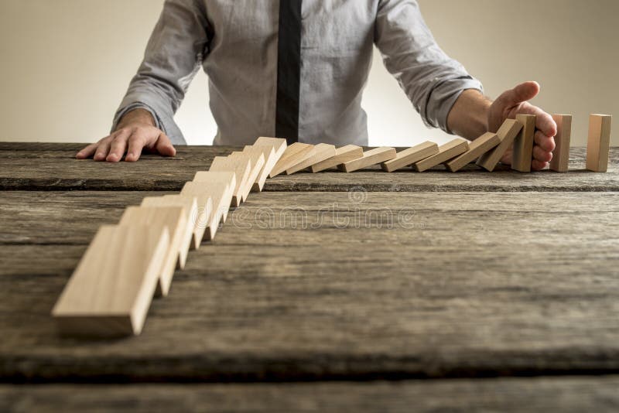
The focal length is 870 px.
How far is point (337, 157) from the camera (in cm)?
110.4
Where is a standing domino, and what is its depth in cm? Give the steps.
Pixel: (598, 142)
Opposite edges: (596, 171), (600, 114)
Size in pixels = √((600 − 596)² + (171 − 114)²) = 57 px
Real size ≈ 7.3 cm
Depth = focal length × real size ÷ size in pixels = 870 × 7.3 ÷ 57 = 111.4 cm
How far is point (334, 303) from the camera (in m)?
0.704
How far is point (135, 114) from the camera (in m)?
1.440
